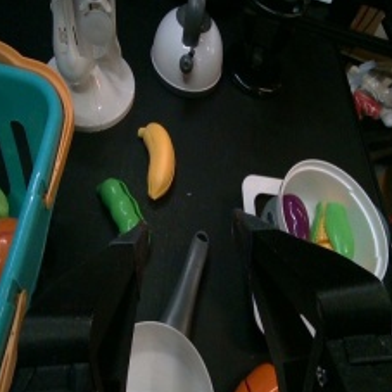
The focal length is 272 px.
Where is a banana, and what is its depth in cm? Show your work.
Location: (158, 158)
Endpoints: (148, 162), (174, 157)
Apparent size = √((174 - 148)² + (162 - 157)²) = 26 px
Physical size ≈ 3.0 cm
Distance = focal length · physical size / apparent size = 272 · 3.0 / 26 = 31.4 cm
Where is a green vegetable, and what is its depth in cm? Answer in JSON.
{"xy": [123, 204], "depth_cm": 28.4}
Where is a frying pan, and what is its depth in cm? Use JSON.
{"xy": [172, 356], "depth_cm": 25.4}
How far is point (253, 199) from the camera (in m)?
0.34
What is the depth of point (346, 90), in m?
0.49
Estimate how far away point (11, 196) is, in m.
0.28
